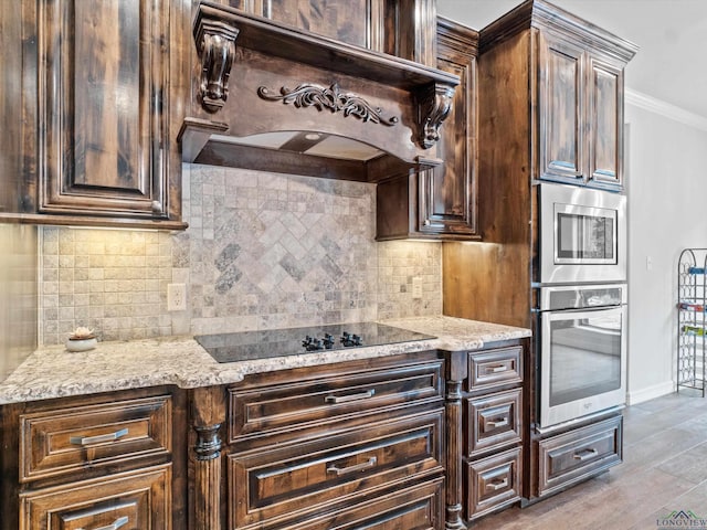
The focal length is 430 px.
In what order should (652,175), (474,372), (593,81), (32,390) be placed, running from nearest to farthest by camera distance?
(32,390) → (474,372) → (593,81) → (652,175)

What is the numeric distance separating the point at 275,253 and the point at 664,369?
4267 mm

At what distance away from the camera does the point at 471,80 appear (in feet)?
8.29

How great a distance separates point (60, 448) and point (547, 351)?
2123mm

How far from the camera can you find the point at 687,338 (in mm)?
4578

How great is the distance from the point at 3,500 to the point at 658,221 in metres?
5.10

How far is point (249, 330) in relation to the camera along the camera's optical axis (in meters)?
2.18

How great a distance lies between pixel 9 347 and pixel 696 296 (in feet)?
18.9

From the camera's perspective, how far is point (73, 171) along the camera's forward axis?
4.99 feet

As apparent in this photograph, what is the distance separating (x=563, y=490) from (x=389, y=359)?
149 cm

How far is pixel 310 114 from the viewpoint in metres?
1.83

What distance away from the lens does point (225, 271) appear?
2.13 metres

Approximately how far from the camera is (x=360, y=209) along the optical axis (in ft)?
8.33

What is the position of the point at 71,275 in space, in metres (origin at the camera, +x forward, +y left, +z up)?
(1.81, 1.18, -0.04)

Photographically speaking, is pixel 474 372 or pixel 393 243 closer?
pixel 474 372

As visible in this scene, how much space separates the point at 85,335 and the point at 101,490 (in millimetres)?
601

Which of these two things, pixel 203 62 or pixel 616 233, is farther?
pixel 616 233

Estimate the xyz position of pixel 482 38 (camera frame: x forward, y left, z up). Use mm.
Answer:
(2496, -744, 1312)

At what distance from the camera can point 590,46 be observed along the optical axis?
2506 millimetres

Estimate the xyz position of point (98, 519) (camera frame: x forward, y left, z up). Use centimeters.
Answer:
(132, 78, -78)

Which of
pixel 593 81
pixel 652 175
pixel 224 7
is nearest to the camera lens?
pixel 224 7

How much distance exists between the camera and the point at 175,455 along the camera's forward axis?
1444 mm
